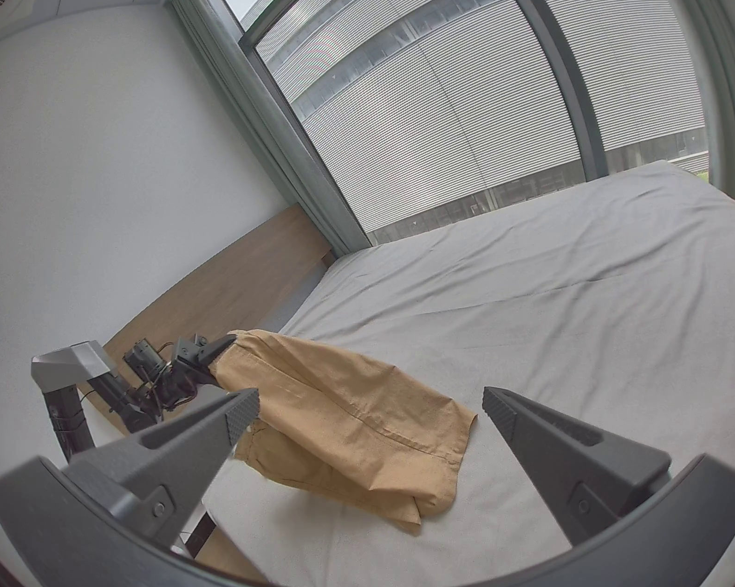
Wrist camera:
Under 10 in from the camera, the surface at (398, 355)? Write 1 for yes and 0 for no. 0
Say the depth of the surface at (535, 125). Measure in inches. 33.0 in
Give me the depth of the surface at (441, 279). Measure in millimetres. 813 mm
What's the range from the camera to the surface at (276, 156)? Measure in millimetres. 1271 mm
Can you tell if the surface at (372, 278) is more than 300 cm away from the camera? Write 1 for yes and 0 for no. 0
